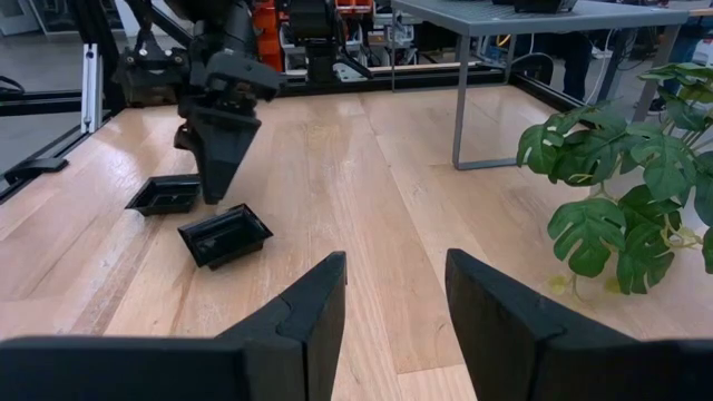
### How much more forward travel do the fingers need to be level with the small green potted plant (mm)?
120

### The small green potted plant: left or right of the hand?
right

